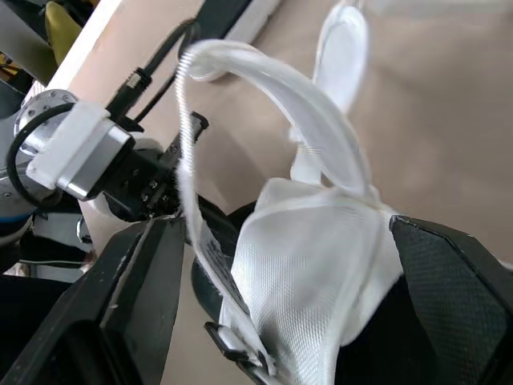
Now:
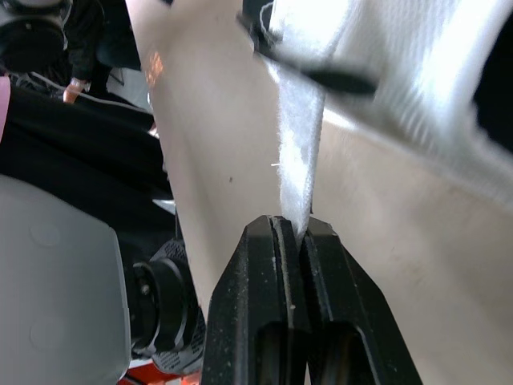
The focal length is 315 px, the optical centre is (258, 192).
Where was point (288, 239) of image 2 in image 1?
on the gripper
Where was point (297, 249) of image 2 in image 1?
on the gripper
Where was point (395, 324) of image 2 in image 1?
on the gripper
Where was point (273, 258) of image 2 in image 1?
on the gripper
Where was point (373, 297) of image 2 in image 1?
on the gripper
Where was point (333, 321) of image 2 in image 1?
on the gripper
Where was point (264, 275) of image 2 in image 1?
on the gripper
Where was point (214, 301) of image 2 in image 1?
on the gripper
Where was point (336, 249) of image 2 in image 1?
on the gripper
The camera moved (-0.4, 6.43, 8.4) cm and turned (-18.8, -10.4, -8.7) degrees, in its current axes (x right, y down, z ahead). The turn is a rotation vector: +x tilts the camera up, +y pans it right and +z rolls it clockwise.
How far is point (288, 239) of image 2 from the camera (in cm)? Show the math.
In image 1: it moves with the camera, so can't triangulate
Depth by eye ≈ 7.2 cm
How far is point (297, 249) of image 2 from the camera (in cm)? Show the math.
In image 1: it moves with the camera, so can't triangulate
Depth by eye ≈ 7.1 cm
